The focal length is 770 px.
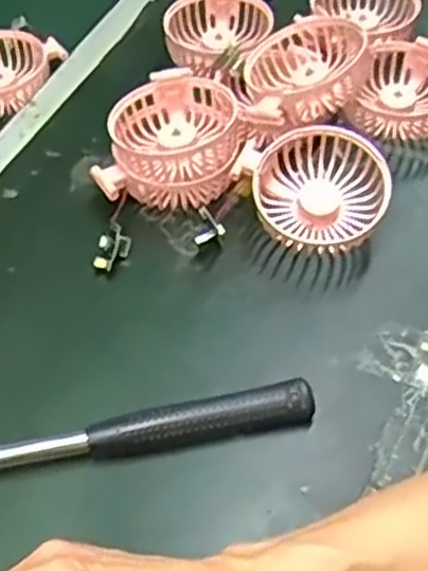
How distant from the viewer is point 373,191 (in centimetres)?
53.8

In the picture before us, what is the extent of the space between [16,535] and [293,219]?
0.275 meters

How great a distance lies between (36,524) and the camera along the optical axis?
0.412 metres

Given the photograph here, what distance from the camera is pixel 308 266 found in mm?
529

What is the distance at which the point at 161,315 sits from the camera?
19.95 inches

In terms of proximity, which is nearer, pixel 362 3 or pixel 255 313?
pixel 255 313

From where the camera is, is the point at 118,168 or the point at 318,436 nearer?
the point at 318,436

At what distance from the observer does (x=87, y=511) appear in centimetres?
41.6

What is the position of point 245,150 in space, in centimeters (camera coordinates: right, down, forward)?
(2.1, -9.2, 54.3)

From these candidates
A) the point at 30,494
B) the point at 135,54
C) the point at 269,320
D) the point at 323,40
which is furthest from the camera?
the point at 135,54

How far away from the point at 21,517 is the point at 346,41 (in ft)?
1.361

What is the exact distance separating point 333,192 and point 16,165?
0.797 feet

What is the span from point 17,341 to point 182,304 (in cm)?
11.0

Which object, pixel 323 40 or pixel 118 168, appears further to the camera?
pixel 323 40

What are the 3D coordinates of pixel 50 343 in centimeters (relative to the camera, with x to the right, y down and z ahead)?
(-10.5, 3.7, 49.0)

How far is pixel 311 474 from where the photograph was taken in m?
0.428

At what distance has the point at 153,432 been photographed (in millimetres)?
428

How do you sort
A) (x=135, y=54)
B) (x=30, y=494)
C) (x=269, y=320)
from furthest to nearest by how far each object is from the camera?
(x=135, y=54) > (x=269, y=320) > (x=30, y=494)

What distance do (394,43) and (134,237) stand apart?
0.268 m

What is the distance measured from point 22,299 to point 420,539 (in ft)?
0.995

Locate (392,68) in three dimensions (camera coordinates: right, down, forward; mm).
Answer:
(141, -171, 631)

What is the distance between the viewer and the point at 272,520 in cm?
41.3

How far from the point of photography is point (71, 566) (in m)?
0.305
